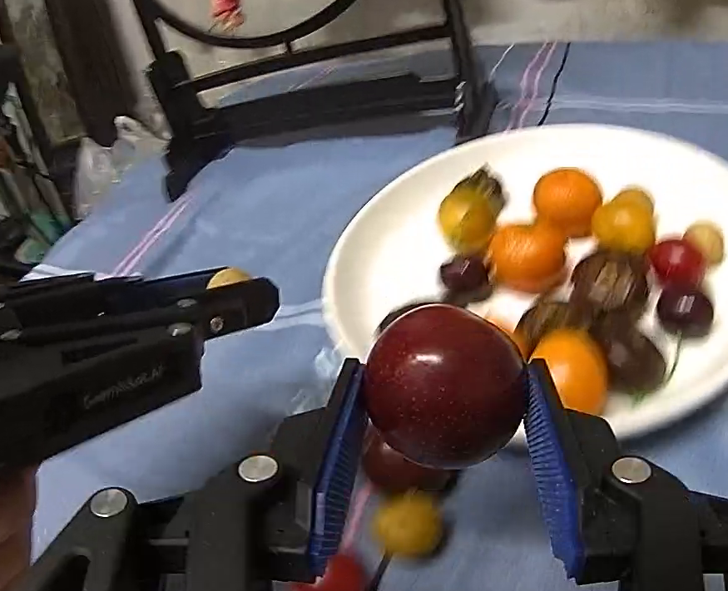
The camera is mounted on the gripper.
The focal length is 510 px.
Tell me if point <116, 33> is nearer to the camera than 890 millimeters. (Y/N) N.
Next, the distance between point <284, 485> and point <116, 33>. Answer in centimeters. 178.8 centimeters.
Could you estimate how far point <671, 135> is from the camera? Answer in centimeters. 34.8 centimeters.
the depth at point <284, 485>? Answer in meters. 0.081 meters.
